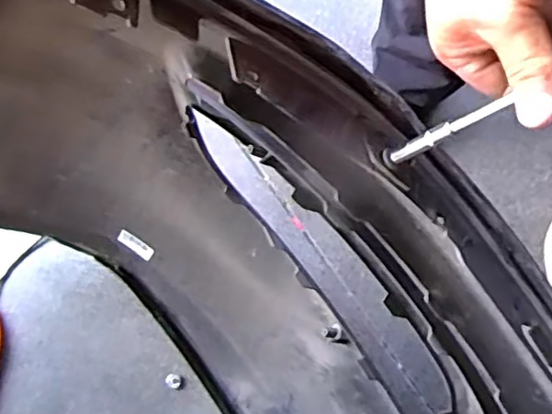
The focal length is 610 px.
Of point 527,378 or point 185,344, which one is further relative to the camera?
point 185,344

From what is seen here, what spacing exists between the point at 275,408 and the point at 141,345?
22.8 centimetres

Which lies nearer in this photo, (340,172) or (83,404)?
(340,172)

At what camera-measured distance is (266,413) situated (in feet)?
2.636

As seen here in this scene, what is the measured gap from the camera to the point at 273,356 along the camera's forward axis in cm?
78.7

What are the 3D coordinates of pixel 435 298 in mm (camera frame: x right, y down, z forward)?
(144, 83, 560)

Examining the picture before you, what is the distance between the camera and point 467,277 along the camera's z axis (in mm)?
580

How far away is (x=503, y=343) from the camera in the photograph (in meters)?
0.584

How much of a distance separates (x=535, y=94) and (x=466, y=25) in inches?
2.17

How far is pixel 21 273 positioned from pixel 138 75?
529 millimetres

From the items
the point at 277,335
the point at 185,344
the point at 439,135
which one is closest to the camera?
the point at 439,135

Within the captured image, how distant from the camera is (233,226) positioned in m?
0.709

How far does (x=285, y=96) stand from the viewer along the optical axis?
40.6 cm

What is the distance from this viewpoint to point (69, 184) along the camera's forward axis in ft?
2.461

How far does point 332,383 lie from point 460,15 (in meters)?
0.492

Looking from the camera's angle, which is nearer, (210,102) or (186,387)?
(210,102)

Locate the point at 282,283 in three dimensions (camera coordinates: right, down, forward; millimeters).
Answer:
(7, 89, 713)

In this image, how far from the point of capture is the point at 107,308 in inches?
36.24

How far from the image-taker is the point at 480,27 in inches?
13.71

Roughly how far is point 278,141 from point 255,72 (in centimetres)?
13.4

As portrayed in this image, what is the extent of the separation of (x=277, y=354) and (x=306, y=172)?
32.4cm

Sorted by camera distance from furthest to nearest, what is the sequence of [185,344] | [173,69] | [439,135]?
[185,344], [173,69], [439,135]

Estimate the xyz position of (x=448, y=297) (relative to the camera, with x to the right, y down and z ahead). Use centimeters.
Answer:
(15.7, 8.3, 56.9)
